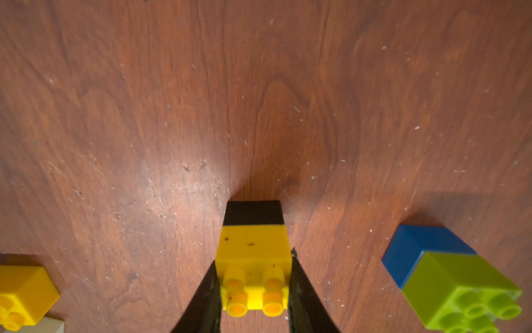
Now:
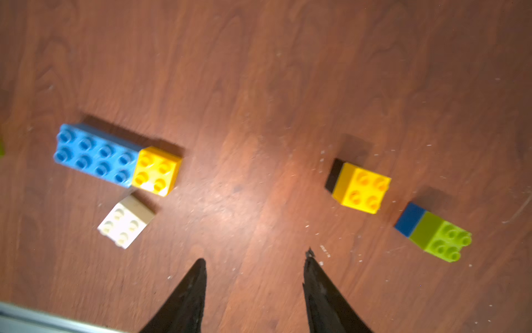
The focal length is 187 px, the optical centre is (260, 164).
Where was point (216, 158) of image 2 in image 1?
[80, 253]
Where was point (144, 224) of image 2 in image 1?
out of view
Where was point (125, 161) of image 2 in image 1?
out of view
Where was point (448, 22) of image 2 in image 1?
out of view
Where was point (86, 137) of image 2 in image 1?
out of view
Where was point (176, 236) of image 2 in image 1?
[101, 331]
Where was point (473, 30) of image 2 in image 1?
out of view
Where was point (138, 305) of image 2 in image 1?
out of view
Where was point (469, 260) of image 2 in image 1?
out of view
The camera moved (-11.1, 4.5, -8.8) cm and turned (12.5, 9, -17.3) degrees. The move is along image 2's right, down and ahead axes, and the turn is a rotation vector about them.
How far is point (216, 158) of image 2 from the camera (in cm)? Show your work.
Same point in image 1: (80, 253)
Lens distortion: small, but non-square pixels can throw off triangulation
Depth by eye ≈ 18.2 cm
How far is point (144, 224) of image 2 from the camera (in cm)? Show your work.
Same point in image 1: out of view, so can't triangulate
Depth by eye ≈ 17.3 cm
